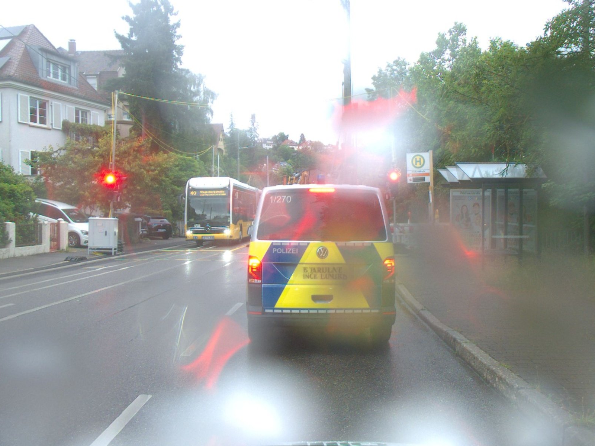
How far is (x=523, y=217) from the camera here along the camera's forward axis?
18.8 metres

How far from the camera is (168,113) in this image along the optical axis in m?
45.2

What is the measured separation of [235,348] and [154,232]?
30.4 m

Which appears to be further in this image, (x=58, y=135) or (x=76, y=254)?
(x=58, y=135)

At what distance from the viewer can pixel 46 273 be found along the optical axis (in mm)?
16296

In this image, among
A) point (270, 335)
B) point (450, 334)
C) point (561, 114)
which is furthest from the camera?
point (561, 114)

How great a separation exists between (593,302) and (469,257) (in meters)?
10.8

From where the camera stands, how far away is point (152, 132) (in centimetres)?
5065

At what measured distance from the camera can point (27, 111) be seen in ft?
114

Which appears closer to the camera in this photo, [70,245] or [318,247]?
[318,247]

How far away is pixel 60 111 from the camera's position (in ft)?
123

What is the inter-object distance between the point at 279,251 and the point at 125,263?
13573 millimetres

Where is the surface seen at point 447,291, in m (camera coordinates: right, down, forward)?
(2.99, 1.31, 11.95)

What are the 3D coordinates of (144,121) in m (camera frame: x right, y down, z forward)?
(-11.64, -7.38, 45.87)

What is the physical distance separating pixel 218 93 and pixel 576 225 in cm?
4971

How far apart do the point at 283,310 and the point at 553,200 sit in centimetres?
1441

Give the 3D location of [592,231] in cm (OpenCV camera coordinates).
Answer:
(963, 26, 1943)

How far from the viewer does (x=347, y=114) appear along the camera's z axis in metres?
58.1

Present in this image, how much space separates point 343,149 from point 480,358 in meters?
52.2

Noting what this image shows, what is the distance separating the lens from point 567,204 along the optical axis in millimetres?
18434

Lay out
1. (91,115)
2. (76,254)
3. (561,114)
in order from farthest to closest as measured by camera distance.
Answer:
(91,115) → (76,254) → (561,114)

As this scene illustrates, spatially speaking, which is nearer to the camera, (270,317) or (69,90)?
(270,317)

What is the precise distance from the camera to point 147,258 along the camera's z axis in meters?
22.1
